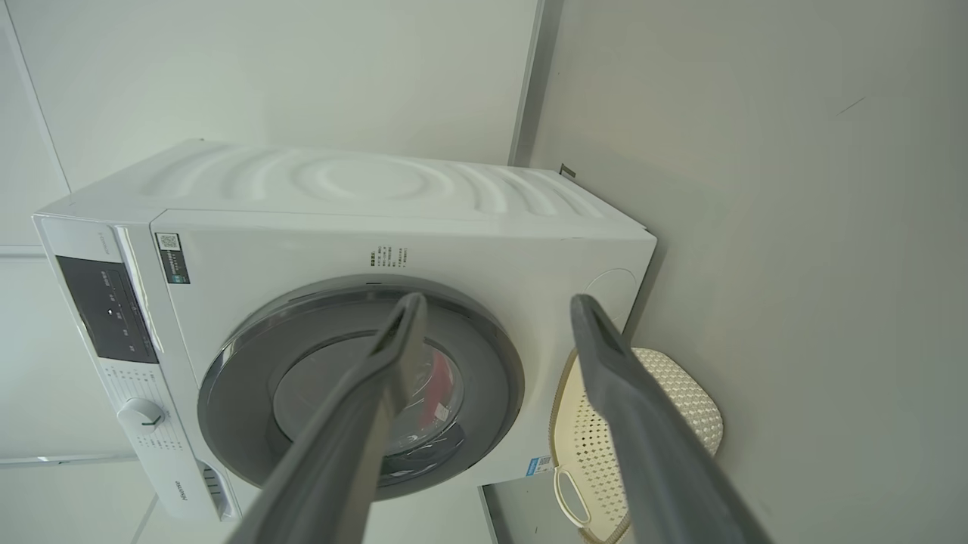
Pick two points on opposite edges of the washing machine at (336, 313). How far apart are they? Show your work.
Physical span ≈ 65.4 cm
Edge pixels: (86, 345), (643, 274)
Apparent span = √((643 − 86)² + (345 − 274)²) = 562 px
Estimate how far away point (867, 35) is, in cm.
32.3
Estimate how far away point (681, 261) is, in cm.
54.7
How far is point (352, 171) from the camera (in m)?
0.534
